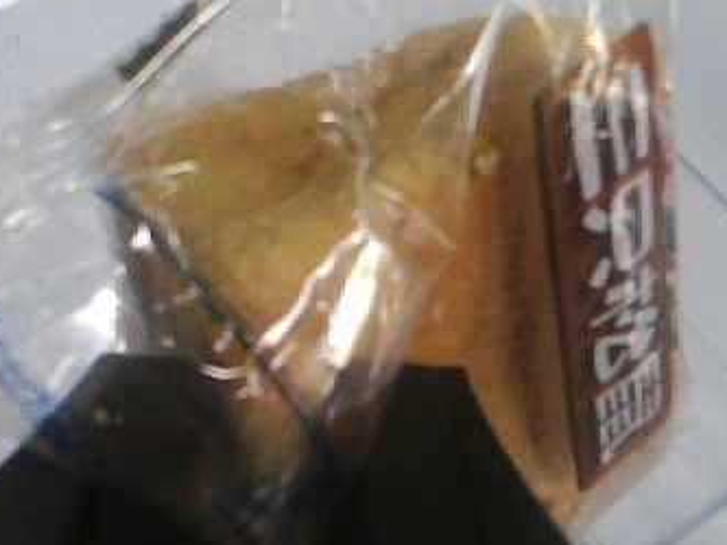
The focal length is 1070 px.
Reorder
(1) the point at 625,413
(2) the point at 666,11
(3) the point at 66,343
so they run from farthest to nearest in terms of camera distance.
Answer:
(2) the point at 666,11
(3) the point at 66,343
(1) the point at 625,413

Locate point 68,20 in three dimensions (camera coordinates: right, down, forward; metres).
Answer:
(-0.101, -0.086, 0.357)

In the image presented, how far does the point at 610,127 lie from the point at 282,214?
0.134ft

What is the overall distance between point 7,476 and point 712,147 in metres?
0.313

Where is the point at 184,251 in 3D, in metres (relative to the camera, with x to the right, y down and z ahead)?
(-0.017, -0.002, 0.102)

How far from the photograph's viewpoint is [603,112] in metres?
0.122

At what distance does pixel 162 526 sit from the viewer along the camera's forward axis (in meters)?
0.092

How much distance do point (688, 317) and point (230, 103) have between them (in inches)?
9.38

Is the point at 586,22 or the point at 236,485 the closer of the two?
the point at 236,485

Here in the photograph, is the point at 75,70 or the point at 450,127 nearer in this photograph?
the point at 450,127

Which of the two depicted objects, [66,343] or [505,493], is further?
[66,343]

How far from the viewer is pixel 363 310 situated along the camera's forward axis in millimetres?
108

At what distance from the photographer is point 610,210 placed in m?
0.128

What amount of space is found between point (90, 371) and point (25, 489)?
0.013 metres

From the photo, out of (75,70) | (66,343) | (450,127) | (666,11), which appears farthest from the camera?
(666,11)

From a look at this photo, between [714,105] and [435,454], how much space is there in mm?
304

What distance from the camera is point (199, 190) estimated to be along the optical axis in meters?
0.108

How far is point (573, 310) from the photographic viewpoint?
0.134m

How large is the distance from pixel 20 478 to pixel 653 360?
0.279ft

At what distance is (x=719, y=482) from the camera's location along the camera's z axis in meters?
0.305

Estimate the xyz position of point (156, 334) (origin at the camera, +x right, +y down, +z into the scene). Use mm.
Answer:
(-20, 6, 100)

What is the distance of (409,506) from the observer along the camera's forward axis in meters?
0.092

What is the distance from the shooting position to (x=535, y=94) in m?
0.120
